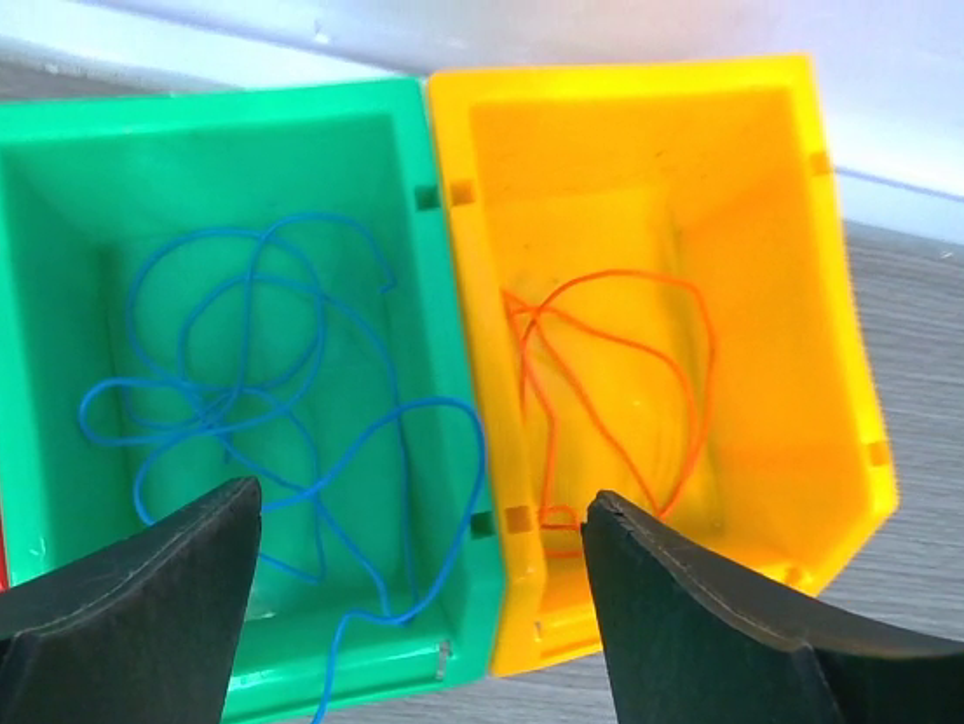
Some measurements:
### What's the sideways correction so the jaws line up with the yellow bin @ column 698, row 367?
Right: 10.6 centimetres.

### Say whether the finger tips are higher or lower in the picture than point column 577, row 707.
Higher.

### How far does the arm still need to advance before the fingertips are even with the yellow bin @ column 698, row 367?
About 10.3 centimetres.

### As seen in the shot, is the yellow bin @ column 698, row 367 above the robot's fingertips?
Yes.

